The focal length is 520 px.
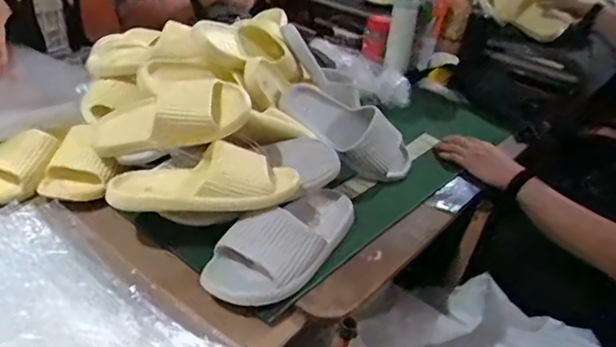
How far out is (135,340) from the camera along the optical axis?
53.5 centimetres

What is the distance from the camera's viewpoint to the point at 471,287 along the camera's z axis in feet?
3.26

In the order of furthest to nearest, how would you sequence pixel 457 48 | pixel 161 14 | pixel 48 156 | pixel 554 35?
pixel 554 35 → pixel 161 14 → pixel 457 48 → pixel 48 156

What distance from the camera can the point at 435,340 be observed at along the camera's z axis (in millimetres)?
921

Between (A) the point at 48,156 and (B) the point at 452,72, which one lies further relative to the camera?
(B) the point at 452,72

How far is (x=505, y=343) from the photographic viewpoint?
0.98 metres

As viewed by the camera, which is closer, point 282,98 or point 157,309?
point 157,309

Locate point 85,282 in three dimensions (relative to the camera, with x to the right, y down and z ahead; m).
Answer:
(-0.255, 0.124, 0.588)

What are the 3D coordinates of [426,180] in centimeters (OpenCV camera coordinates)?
(23.1, 1.3, 101.3)

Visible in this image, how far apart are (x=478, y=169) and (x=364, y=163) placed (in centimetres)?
30.6

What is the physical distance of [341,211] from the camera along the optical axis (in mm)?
847

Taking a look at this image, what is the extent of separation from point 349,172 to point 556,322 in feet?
1.68

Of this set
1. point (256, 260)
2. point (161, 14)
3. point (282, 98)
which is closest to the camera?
point (256, 260)

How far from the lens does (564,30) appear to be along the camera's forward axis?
1.73 metres

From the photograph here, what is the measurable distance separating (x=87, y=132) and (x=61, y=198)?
111 millimetres

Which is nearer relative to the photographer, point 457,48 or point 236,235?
point 236,235

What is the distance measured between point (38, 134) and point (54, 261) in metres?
0.29

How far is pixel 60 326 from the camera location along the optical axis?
543 millimetres

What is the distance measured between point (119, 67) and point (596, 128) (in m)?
1.38

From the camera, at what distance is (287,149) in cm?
87.2

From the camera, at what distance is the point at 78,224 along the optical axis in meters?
0.69

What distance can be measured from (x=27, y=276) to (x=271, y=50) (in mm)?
579

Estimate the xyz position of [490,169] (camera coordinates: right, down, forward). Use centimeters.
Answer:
(38.2, -0.8, 109.5)
